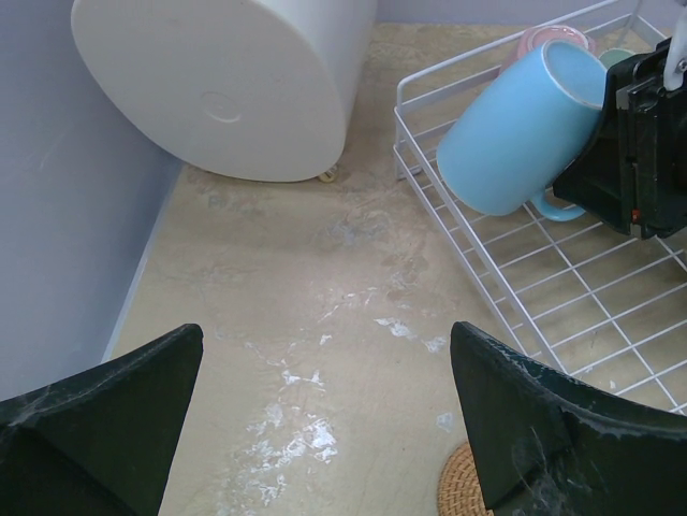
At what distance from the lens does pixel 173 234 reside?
0.478 m

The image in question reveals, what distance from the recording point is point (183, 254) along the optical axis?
0.466 metres

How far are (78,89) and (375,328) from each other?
36.9cm

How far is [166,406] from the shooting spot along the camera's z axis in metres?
0.118

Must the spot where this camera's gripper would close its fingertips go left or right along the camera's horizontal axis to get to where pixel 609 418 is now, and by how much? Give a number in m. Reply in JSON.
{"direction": "right", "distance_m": 0.050}

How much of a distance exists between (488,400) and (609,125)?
0.671 feet

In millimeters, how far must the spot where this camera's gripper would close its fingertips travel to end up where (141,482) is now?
70

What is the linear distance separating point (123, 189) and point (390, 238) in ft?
0.989

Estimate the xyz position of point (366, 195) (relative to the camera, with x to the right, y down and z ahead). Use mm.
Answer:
(20, -75, 474)

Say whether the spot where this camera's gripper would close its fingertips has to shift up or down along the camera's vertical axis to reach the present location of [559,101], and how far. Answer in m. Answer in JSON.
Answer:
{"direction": "up", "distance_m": 0.120}

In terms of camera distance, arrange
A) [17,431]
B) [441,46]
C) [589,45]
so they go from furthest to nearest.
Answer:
[441,46] > [589,45] > [17,431]

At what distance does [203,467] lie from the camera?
372mm

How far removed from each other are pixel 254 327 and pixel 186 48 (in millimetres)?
253

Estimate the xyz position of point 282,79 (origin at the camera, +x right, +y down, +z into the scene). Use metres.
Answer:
(-0.052, -0.143, 0.326)

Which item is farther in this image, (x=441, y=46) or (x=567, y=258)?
(x=441, y=46)

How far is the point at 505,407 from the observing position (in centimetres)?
9.9

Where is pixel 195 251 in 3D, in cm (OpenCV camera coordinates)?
(-17.1, -1.2, 46.6)

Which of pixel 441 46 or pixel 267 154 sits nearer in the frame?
pixel 267 154

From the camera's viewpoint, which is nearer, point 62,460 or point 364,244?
point 62,460

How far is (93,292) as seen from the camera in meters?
0.432

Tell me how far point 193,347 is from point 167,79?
294mm

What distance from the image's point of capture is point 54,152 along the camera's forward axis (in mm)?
380

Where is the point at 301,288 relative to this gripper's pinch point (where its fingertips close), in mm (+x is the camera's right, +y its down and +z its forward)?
(-41, 3, 286)

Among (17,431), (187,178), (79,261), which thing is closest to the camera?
(17,431)

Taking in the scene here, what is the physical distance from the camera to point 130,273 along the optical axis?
471 mm

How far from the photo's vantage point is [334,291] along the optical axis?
0.429m

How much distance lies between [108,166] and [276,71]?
0.240m
